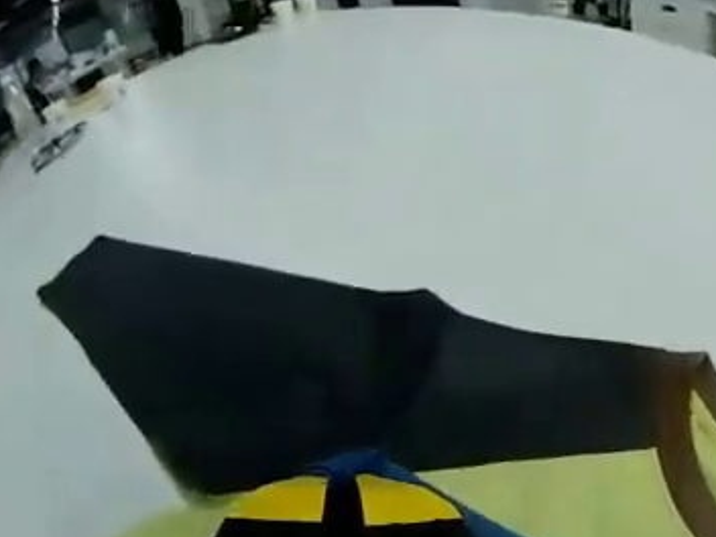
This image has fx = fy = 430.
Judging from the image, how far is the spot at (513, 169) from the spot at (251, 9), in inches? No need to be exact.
roughly 251 inches

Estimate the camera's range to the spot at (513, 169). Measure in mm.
roughly 307 millimetres

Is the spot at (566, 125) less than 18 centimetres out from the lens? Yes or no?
no

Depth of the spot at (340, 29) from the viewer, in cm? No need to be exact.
roughly 90 centimetres

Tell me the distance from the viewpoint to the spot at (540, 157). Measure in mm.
roughly 316 millimetres

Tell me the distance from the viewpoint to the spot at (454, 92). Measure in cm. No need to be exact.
roughly 45 centimetres

